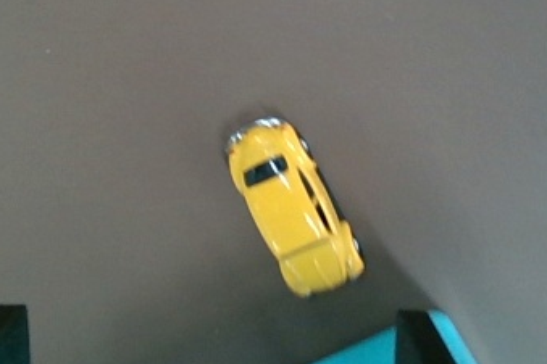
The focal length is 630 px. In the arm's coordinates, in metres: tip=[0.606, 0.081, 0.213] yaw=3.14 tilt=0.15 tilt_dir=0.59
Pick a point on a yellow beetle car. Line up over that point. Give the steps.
Yellow beetle car: at (275, 173)
Spot straight below the gripper: (280, 132)
Gap right in the picture ≈ -0.001 m
Gap up in the picture ≈ -0.019 m
Picture right, in the arm's axes = (cos(yaw), sin(yaw)) = (cos(3.14), sin(3.14)) = (-1.000, 0.002)
Picture up, in the arm's axes = (-sin(yaw), cos(yaw)) = (-0.002, -1.000)
Move = gap right × picture right + gap up × picture up = -0.001 × (-1.000, 0.002) + (-0.019) × (-0.002, -1.000) = (0.001, 0.019) m
Goal = tip + move = (0.606, 0.081) + (0.001, 0.019) = (0.607, 0.100) m
Length of the move = √(0.001² + 0.019²) = 0.019 m
Lined up before moving (within 0.02 m)? 0.019 < 0.02, so yes
